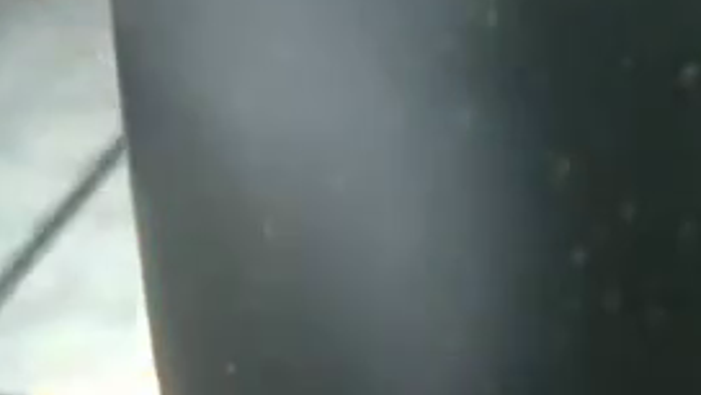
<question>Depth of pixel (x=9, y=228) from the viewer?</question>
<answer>~2.56 meters</answer>
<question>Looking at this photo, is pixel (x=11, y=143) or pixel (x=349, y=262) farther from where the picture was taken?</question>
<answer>pixel (x=11, y=143)</answer>
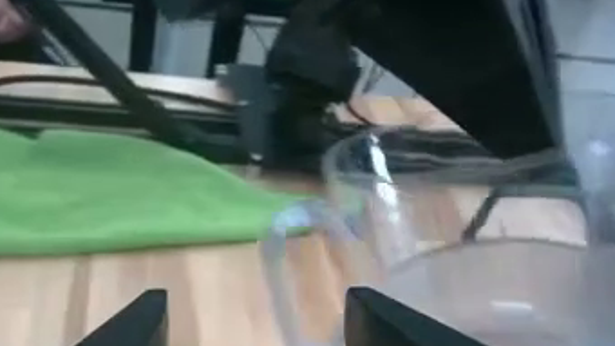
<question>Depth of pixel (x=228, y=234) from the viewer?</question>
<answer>~0.55 meters</answer>
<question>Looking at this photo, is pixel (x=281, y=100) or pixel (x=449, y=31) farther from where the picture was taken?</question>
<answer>pixel (x=281, y=100)</answer>
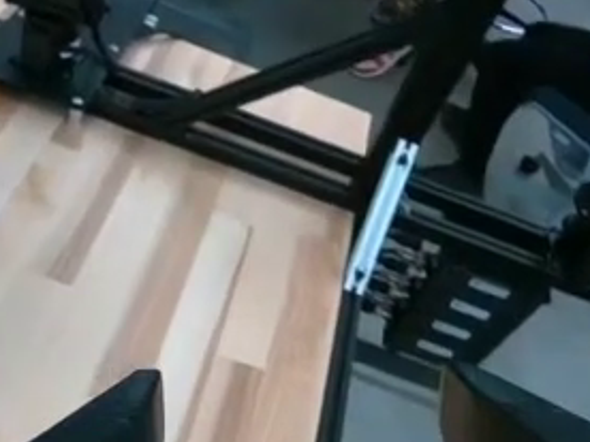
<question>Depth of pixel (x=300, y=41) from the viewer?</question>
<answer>~2.28 meters</answer>
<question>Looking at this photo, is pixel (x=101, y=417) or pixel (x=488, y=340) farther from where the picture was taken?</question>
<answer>pixel (x=488, y=340)</answer>
